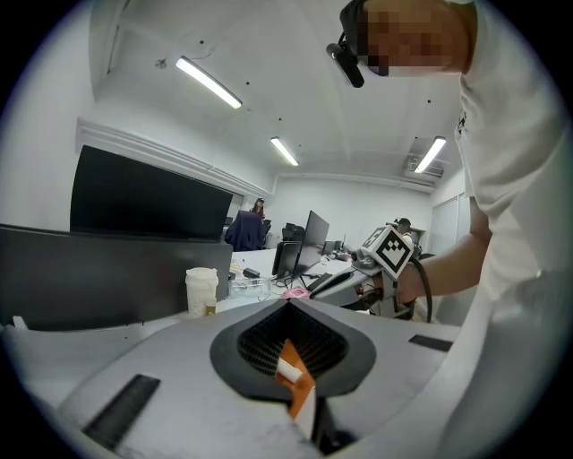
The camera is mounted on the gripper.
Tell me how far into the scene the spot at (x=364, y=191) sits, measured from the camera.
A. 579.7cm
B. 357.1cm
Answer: B
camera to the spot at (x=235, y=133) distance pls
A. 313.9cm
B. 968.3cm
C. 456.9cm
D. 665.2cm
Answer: A
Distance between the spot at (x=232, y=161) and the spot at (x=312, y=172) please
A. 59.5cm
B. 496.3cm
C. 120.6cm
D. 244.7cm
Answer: D
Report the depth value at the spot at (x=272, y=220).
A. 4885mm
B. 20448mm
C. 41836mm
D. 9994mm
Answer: A
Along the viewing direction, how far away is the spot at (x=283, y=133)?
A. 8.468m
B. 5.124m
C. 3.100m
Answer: C
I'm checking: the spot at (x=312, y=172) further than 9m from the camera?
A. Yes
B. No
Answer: B
